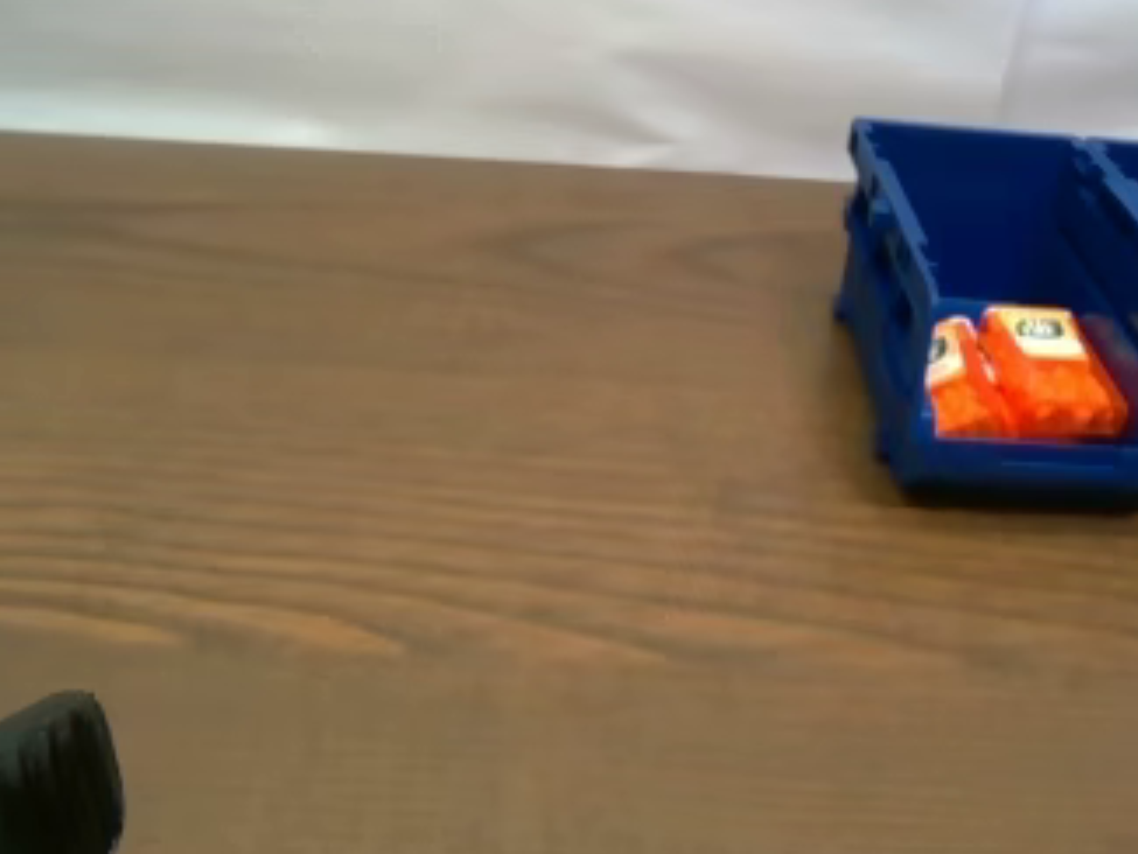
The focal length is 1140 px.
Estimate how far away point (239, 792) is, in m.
0.276
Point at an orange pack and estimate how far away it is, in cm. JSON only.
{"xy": [1066, 404], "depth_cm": 38.5}
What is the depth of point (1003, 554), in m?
0.371
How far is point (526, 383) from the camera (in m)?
0.435
